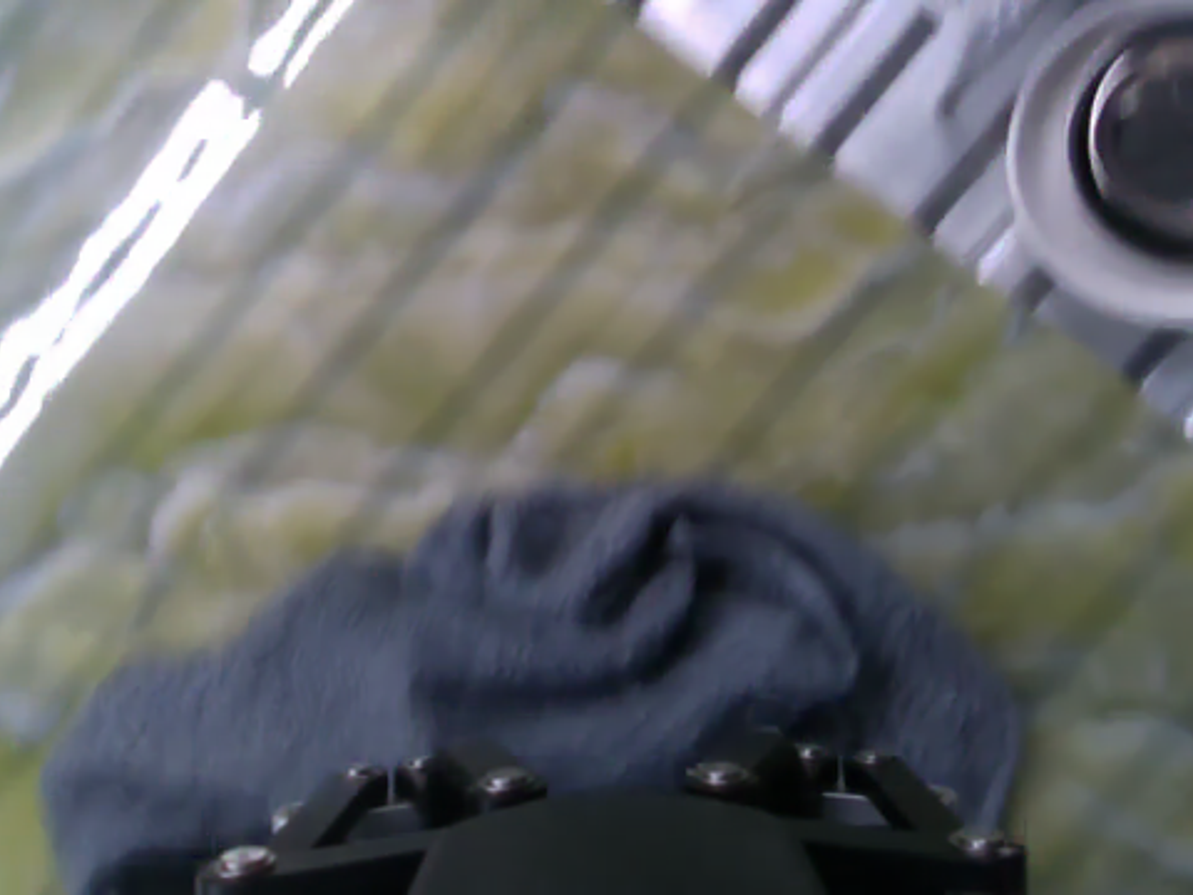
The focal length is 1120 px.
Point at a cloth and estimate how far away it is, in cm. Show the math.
Position in the image: (602, 625)
Edges: (86, 708), (966, 640)
Span in pixels = √((966 − 86)² + (708 − 640)²) = 883 px
True span ≈ 24.5 cm
Depth = focal length × true span ÷ span in pixels = 1120 × 24.5 ÷ 883 = 31.1 cm
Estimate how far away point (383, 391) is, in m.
0.370
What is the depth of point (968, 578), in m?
0.353
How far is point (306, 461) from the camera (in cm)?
37.3
